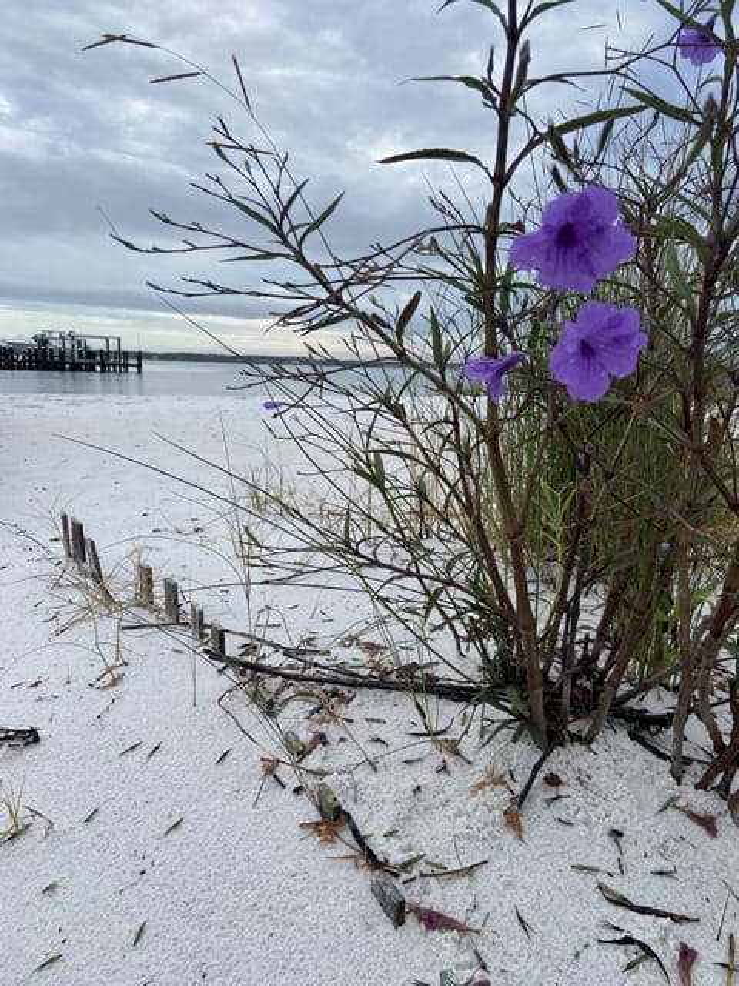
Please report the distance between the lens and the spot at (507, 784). 58.2 cm
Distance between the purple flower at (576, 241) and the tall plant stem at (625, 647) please 31.4 cm
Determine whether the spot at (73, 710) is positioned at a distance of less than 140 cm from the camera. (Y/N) Y
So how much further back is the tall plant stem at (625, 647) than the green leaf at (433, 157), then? 13.9 cm
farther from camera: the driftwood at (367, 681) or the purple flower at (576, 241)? The driftwood
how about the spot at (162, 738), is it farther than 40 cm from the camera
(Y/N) Y
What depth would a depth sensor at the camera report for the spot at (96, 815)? 59.2 cm
